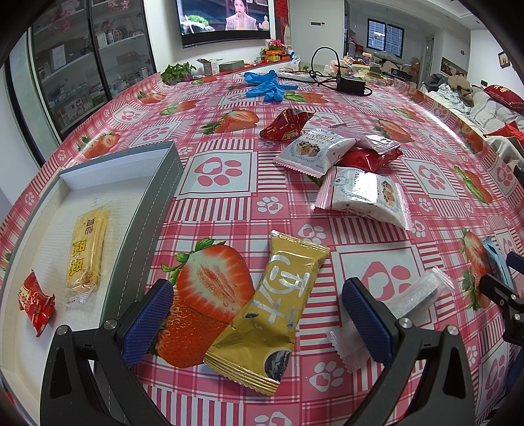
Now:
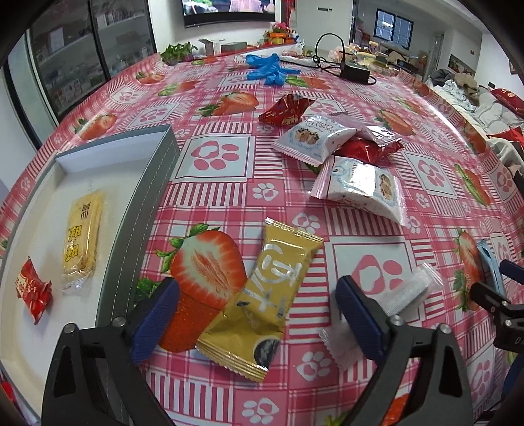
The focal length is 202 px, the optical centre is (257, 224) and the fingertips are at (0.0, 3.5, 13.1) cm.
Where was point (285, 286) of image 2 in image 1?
[294, 297]
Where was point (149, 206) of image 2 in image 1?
[153, 221]
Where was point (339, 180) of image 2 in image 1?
[342, 189]
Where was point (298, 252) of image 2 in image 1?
[306, 262]
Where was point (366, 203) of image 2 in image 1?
[370, 210]
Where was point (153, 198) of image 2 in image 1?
[157, 214]
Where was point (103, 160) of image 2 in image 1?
[107, 177]
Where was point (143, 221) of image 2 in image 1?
[148, 235]
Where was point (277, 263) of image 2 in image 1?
[285, 273]
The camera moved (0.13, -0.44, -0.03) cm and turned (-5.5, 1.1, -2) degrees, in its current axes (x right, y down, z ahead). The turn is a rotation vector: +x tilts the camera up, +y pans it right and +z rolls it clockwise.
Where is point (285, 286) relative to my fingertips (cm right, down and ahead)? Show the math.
In image 1: (294, 297)
Lens distortion: small
Without the rotation = (294, 297) rotated by (5.5, -1.1, 2) degrees = (287, 277)
Disparity in y = 277 − 286 = -9 px, too small to triangulate
Depth by eye ≈ 10.4 cm
Right of the camera = (x − centre x) × depth / focal length = (285 − 257) × 10.4 / 202 = 1.4 cm
Down from the camera = (y − centre y) × depth / focal length = (286 − 224) × 10.4 / 202 = 3.2 cm
From the fingertips = (right, down, depth) − fingertips = (1.4, 3.2, 10.4) − (0.0, 3.5, 13.1) = (1.4, -0.3, -2.7) cm
Between the fingers? maybe
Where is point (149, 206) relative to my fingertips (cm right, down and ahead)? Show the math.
In image 1: (153, 221)
Lens distortion: too large to triangulate
Depth by eye ≈ 13.4 cm
Right of the camera ≈ -8.0 cm
Down from the camera ≈ -1.4 cm
From the fingertips = (right, down, depth) − fingertips = (-8.0, -1.4, 13.4) − (0.0, 3.5, 13.1) = (-8.0, -4.9, 0.3) cm
Between the fingers? no
